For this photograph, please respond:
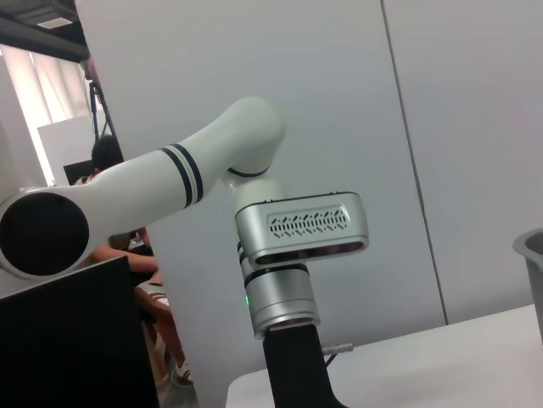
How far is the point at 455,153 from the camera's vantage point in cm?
72.6

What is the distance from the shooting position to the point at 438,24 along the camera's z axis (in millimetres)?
692

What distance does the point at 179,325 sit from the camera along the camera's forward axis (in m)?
0.798

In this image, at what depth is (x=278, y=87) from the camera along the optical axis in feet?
2.357

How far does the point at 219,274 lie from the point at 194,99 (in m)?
0.260

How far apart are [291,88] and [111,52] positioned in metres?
0.258

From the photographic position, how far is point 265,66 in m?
0.715

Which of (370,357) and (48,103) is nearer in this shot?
(370,357)

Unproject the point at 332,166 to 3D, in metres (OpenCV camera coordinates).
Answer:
(0.080, -0.059, 0.737)

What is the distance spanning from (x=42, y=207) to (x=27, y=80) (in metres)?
4.506

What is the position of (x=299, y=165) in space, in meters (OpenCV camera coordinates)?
(0.032, -0.060, 0.737)

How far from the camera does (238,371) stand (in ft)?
2.624

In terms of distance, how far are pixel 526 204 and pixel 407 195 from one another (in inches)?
6.55

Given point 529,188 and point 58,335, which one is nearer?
point 58,335

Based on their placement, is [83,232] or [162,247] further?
[162,247]

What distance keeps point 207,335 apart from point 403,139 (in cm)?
41.4

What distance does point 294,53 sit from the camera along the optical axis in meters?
0.710

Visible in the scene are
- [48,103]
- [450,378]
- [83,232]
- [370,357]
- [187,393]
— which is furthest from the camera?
[48,103]

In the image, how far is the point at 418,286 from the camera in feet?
2.528

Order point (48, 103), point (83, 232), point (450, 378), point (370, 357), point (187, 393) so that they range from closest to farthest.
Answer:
point (83, 232) < point (450, 378) < point (370, 357) < point (187, 393) < point (48, 103)

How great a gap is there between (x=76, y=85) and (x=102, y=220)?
4704 mm

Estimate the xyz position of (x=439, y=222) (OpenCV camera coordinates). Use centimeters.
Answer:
(23.7, 2.2, 74.9)

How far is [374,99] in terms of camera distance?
2.348 ft
